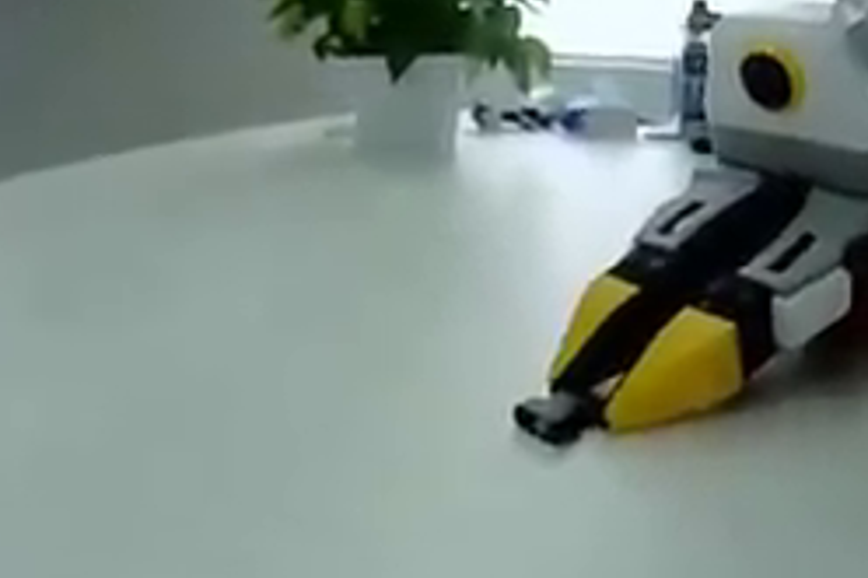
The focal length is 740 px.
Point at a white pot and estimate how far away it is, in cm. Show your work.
Position in the image: (400, 120)
Endpoints: (348, 108), (460, 108)
Size in pixels = 460 - 348 = 112 px
True size ~ 14.0 cm
Depth = focal length * true size / size in pixels = 740 * 14.0 / 112 = 92.5 cm
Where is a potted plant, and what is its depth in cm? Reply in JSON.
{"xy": [407, 5], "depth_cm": 78.8}
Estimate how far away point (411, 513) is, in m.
0.20
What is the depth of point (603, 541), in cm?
18.5
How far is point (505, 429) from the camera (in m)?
0.24
